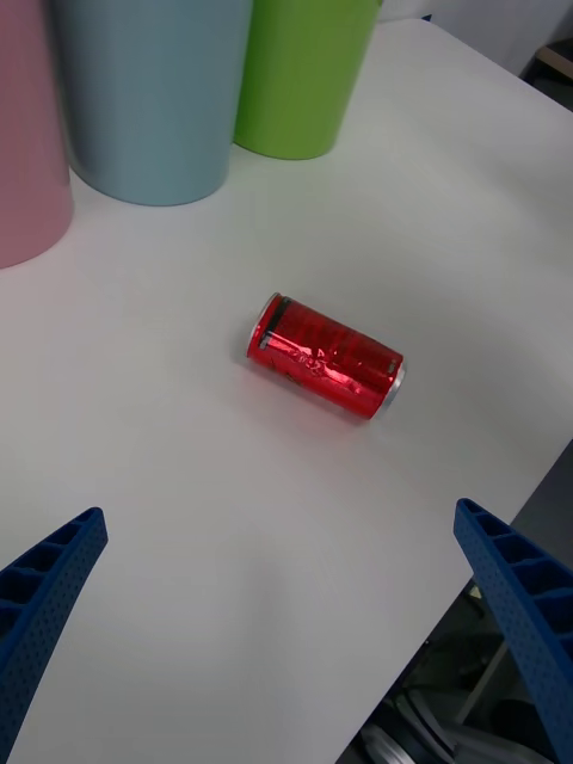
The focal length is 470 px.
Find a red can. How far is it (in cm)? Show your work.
Pixel: (351, 370)
Edge pixels: (257, 323), (397, 393)
Span in the image = sqrt((397 - 257)^2 + (393 - 323)^2) = 157 px
True span ≈ 10.5 cm
Depth = focal length * true span / span in the image = 470 * 10.5 / 157 = 31.4 cm
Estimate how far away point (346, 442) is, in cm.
33.9
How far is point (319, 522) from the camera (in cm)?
30.5
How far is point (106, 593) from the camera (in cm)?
25.2
